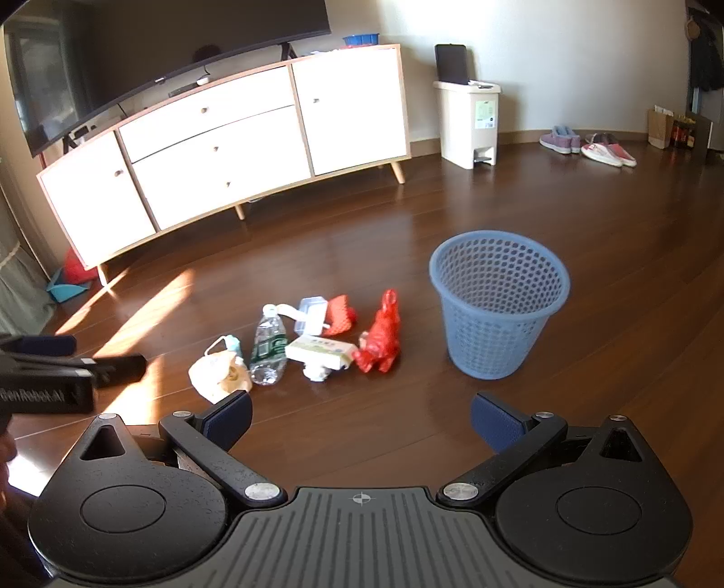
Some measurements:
The z-distance from the camera to the surface at (369, 362) is 0.633 m.
Seen from the camera, the surface at (531, 173) lies at a depth of 1.221 m.
In camera coordinates, the surface at (408, 88) has a depth of 1.250 m.
Out of the surface at (501, 377) and the surface at (465, 314), the one further from the camera is the surface at (501, 377).
The estimated distance from the surface at (501, 377) to the surface at (402, 446) is 0.221 m.
The camera's distance to the surface at (402, 446) comes out to 0.537 m.
